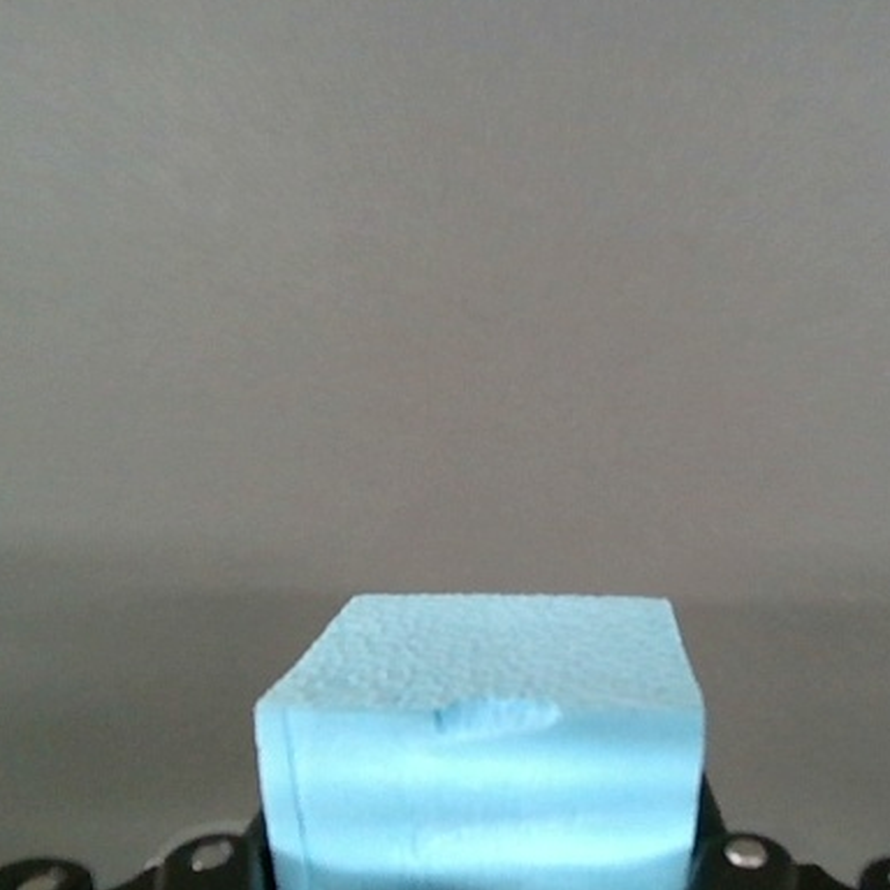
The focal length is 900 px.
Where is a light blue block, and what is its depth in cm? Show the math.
Location: (480, 761)
Edge pixels: (265, 808), (696, 808)
Size in the image = 696 - 265 = 431 px
True size ~ 5.6 cm
Depth = focal length * true size / size in the image = 900 * 5.6 / 431 = 11.7 cm
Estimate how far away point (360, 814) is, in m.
0.115
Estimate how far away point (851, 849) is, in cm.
33.2
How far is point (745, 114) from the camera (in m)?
0.294
